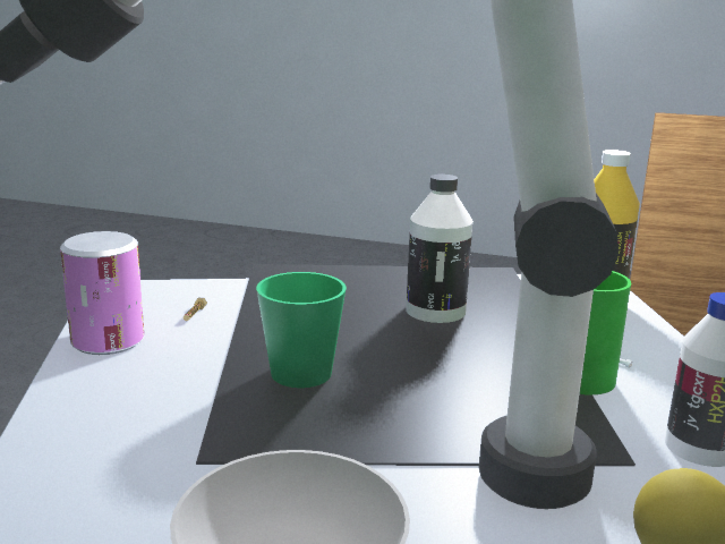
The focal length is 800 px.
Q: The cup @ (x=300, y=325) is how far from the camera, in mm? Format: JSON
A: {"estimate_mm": 712}
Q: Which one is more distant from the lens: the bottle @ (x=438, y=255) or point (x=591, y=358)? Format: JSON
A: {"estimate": "bottle @ (x=438, y=255)"}
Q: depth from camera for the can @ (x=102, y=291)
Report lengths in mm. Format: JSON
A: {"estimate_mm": 777}
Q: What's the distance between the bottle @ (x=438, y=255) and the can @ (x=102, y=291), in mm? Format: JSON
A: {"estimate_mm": 352}
